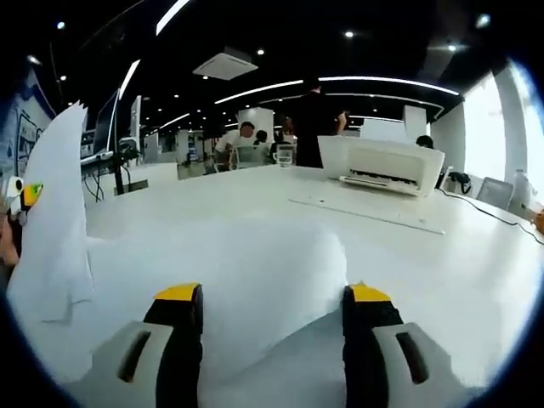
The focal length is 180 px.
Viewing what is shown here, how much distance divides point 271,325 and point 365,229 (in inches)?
7.25

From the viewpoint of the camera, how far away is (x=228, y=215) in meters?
0.269

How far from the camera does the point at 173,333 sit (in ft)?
0.169

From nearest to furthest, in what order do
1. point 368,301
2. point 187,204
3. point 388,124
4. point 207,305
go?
point 368,301 < point 207,305 < point 187,204 < point 388,124

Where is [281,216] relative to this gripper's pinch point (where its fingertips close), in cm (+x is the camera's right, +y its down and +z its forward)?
(0.3, -4.1, 13.9)

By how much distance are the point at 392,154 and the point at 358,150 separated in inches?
4.41

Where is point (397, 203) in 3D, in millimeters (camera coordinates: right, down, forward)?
(285, -7, 337)

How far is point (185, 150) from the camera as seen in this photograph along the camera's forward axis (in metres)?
4.339

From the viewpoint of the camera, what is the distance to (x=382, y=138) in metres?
0.634

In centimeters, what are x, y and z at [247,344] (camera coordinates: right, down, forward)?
(-1.3, 7.6, 7.6)

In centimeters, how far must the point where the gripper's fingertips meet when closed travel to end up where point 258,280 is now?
2.2

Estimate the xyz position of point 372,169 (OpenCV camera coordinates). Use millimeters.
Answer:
(328, -122, 513)

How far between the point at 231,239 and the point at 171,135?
5616mm

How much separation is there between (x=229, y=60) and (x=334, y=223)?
3.211 metres

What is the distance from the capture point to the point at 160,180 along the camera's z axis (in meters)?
1.604

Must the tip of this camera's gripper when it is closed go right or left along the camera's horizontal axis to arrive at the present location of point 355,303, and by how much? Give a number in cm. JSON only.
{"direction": "right", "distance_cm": 3.3}

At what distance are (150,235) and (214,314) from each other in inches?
6.35

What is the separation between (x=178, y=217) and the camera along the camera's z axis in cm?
25.9

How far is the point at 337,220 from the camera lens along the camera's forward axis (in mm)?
254

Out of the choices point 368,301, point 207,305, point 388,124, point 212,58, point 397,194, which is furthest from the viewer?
point 212,58

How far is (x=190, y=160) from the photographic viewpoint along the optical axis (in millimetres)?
4414

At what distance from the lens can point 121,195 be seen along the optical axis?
400 millimetres

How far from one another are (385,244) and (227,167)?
317.8 centimetres

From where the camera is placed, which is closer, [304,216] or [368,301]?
[368,301]

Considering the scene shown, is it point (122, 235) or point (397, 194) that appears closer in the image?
point (122, 235)

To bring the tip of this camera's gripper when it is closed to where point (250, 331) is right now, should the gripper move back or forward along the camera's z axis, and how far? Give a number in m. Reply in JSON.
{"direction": "back", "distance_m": 0.043}

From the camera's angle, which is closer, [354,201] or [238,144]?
[354,201]
